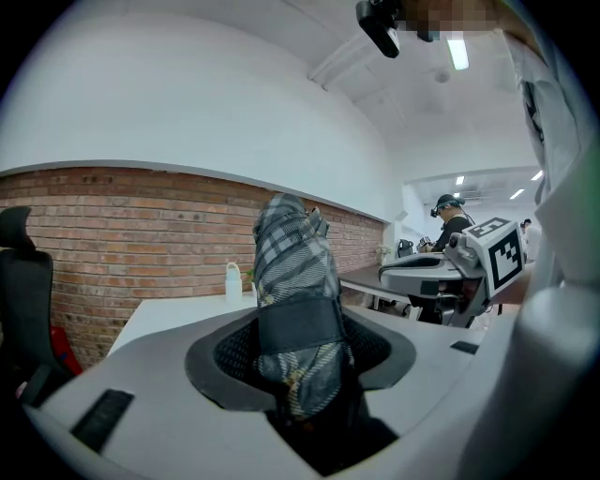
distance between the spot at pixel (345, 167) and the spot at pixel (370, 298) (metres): 1.940
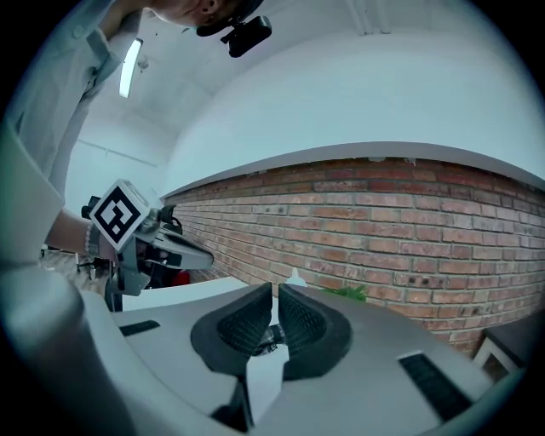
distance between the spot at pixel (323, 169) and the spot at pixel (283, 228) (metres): 0.356
